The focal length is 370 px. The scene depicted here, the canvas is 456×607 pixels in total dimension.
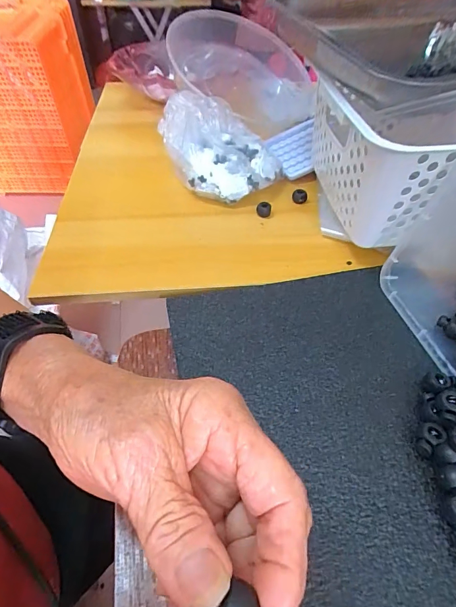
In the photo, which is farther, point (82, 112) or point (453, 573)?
point (82, 112)

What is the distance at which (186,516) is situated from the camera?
0.421 ft

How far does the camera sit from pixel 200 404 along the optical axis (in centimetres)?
14.2

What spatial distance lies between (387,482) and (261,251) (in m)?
0.238

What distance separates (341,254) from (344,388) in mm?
167

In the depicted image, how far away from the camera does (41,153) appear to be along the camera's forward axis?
4.201ft

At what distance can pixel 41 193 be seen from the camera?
4.683 ft

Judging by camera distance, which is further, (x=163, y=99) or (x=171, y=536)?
(x=163, y=99)

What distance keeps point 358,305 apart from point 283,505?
0.238 m

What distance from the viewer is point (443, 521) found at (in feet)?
0.707

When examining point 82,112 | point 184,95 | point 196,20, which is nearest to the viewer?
point 184,95

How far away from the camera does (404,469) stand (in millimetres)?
235

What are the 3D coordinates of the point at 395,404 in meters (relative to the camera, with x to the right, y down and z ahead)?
(0.120, 0.072, 0.267)

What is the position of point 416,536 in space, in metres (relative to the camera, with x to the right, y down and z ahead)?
(0.107, 0.131, 0.210)

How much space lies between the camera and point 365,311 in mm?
329

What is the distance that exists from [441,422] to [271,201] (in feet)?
0.977

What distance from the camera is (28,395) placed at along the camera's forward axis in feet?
0.570

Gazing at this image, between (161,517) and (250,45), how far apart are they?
0.740 meters

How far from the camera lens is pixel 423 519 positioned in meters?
0.216

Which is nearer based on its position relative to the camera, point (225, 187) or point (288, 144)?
point (225, 187)

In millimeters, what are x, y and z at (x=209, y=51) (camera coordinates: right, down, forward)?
(-33, -457, 676)

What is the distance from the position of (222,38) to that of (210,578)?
2.469 feet

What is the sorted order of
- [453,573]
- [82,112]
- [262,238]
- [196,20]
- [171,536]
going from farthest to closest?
[82,112] → [196,20] → [262,238] → [453,573] → [171,536]
